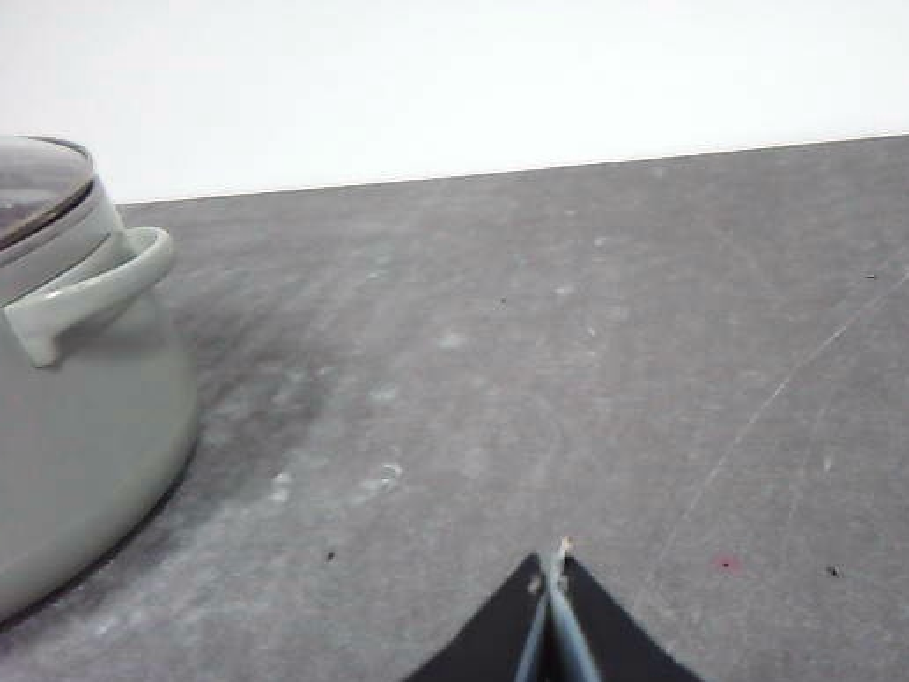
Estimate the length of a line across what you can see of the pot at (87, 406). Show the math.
Physical span ≈ 18.2 cm
Edges: (84, 152), (84, 566)
Apparent span = 566 − 152 = 414 px
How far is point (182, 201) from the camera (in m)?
0.811
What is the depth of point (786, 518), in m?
0.310
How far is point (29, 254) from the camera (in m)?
0.283
